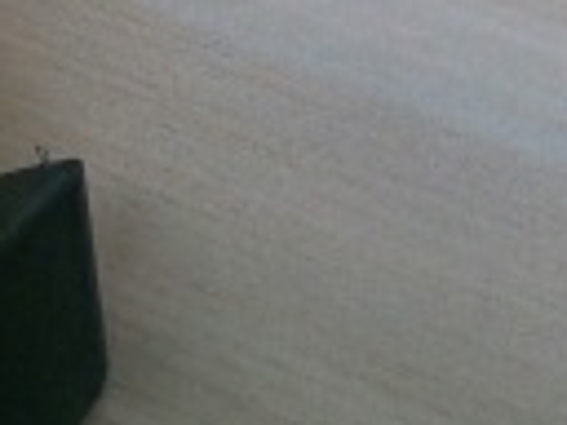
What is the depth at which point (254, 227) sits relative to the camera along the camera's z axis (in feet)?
0.35

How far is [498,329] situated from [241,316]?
1.06 inches

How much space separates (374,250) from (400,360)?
0.01m

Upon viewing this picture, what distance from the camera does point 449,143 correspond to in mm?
108

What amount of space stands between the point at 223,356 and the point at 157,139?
0.03 m

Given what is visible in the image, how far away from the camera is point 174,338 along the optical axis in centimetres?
10.5

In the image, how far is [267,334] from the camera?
103 mm

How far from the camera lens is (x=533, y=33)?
0.366ft

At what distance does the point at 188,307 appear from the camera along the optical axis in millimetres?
106

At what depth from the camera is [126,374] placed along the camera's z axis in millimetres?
104

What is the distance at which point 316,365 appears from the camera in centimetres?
10.1

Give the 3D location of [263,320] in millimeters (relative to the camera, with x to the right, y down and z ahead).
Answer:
(-1, 11, 104)

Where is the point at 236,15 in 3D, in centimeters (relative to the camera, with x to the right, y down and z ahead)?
(-0.5, -2.4, 12.0)

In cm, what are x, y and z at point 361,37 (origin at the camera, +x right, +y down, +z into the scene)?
(1.0, -2.1, 11.5)

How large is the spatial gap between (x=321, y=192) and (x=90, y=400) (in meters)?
0.03

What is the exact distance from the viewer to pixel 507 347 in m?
0.10

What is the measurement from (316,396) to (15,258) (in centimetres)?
3.7
